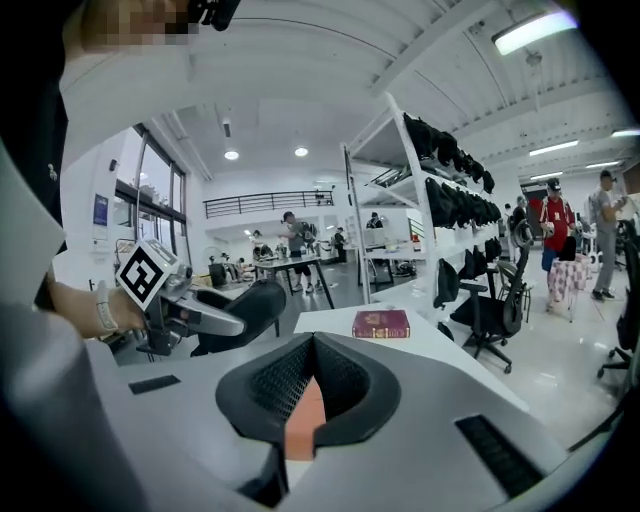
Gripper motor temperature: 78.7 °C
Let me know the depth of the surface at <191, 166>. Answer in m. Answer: 4.03
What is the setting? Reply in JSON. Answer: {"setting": "large indoor workspace with white walls and a shiny floor"}
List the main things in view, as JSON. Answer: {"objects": ["gripper", "dark red book", "white table", "white shelving rack", "black office chairs", "people", "windows", "ceiling lights", "black-and-white square marker"]}
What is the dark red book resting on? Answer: The dark red book is on a white table.
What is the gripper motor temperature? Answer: The gripper motor temperature is 78.7 °C.
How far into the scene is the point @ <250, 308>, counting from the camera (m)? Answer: 0.20
